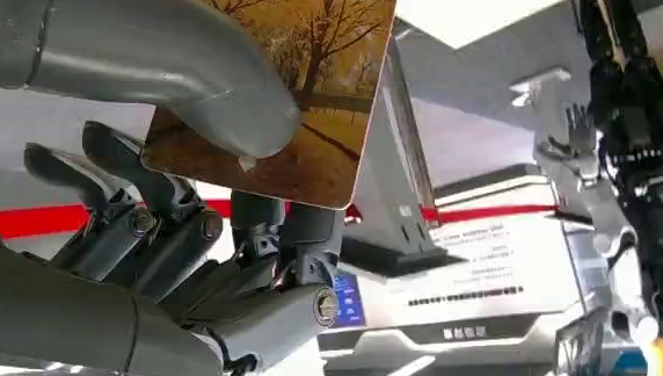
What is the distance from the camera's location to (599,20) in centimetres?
194.5

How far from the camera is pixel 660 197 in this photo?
1.811 m

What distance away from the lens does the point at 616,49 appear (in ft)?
6.439

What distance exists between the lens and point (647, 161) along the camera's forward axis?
184.2cm

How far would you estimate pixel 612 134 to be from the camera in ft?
6.155

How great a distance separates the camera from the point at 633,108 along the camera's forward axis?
1.873 m

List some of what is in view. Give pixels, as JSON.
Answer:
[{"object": "flat hotel card", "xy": [298, 42]}]

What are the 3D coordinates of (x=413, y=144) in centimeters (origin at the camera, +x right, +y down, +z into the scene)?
(31.8, -17.1, 203.2)

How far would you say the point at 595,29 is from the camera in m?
1.948

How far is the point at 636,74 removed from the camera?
191.6 cm
